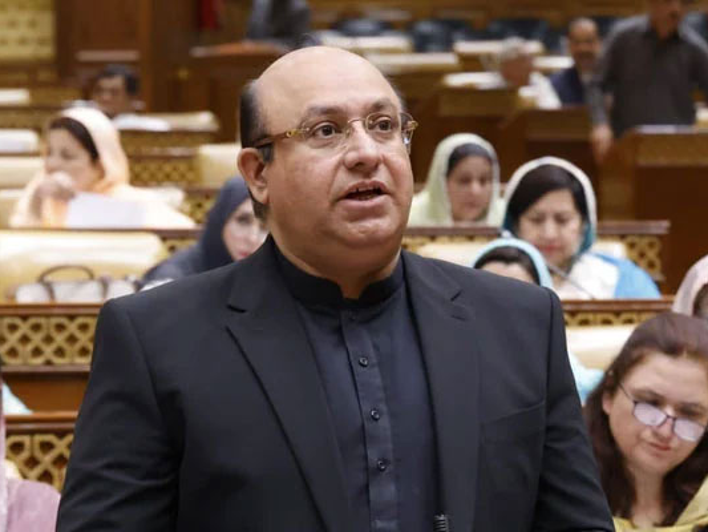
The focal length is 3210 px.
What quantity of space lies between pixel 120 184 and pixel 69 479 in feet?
25.9

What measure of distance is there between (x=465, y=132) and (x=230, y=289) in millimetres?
11983

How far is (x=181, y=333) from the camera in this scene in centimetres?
257

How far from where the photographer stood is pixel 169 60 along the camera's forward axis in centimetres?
1801

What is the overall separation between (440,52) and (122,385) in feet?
62.4

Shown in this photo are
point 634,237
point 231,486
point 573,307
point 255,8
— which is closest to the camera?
point 231,486

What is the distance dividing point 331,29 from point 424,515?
19709mm

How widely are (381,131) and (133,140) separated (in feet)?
38.8

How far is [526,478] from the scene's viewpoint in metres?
2.57

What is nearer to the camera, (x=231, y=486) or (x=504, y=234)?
(x=231, y=486)

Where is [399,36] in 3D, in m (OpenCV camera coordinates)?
(0.31, -1.55, 21.72)

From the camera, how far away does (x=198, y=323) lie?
259cm

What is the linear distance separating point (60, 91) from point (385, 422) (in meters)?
16.8

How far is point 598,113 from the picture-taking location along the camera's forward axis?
1296 centimetres

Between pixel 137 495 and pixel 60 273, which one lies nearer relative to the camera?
pixel 137 495

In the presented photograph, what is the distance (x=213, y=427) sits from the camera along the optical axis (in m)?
2.49

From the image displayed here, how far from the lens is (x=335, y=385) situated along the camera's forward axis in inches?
101

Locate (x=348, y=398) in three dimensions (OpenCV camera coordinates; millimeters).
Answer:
(-4, 105, 2560)

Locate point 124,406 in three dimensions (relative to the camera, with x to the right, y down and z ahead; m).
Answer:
(-0.18, 0.11, 2.52)

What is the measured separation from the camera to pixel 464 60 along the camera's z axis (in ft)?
64.6

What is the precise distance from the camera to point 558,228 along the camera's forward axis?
8362mm

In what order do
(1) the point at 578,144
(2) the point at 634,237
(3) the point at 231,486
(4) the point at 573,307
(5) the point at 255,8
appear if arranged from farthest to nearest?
(5) the point at 255,8, (1) the point at 578,144, (2) the point at 634,237, (4) the point at 573,307, (3) the point at 231,486

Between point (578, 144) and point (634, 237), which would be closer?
point (634, 237)
